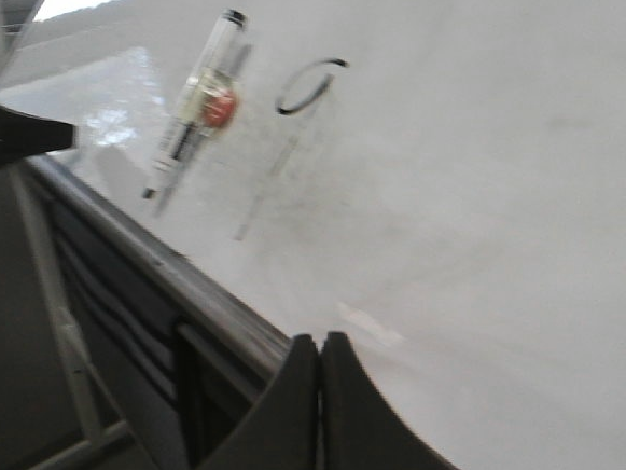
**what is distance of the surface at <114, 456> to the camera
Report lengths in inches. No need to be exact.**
50

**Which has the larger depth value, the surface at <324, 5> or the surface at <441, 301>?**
surface at <324, 5>

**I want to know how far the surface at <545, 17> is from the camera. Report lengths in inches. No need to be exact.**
9

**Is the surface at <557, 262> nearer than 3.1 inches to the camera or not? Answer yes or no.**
no

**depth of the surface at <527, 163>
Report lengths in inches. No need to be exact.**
8

